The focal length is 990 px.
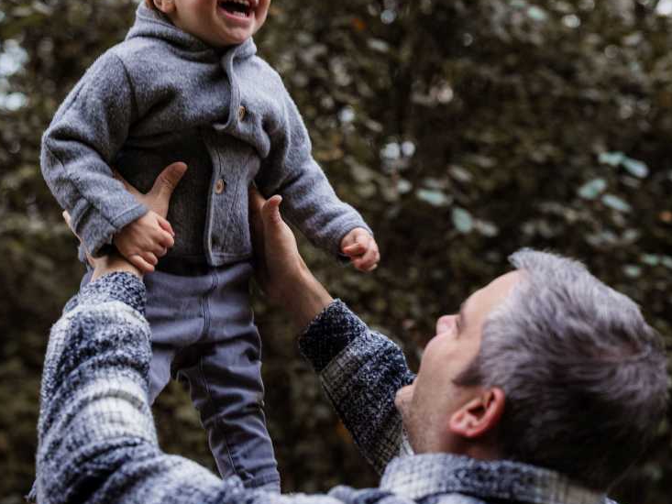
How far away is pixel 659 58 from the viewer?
14.2ft

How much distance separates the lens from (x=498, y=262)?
3841 mm

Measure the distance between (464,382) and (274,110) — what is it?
55 centimetres

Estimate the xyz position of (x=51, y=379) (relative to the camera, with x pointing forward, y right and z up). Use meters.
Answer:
(1.33, -0.38, -0.17)

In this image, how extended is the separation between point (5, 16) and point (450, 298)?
202cm

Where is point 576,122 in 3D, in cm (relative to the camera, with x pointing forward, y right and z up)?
(414, 101, 54)

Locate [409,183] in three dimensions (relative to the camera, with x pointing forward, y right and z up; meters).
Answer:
(3.39, 0.25, 0.23)

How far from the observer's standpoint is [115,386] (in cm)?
129

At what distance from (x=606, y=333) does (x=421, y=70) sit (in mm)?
2572

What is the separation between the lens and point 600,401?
1.29 meters

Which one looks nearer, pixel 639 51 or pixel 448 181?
pixel 448 181

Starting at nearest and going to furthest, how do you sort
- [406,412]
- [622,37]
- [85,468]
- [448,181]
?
[85,468], [406,412], [448,181], [622,37]

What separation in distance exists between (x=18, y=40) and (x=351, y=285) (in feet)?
5.44

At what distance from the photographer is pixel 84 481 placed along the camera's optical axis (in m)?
1.23

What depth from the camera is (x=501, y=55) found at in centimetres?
392

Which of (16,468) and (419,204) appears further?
(16,468)

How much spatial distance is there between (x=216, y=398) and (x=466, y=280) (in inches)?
87.0

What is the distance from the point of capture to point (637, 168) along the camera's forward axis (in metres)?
3.21

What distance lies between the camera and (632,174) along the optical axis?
396cm

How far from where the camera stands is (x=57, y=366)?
1.32 m

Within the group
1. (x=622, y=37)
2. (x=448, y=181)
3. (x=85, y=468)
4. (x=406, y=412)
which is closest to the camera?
(x=85, y=468)

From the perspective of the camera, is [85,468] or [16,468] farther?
[16,468]

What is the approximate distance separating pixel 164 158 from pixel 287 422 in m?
2.16
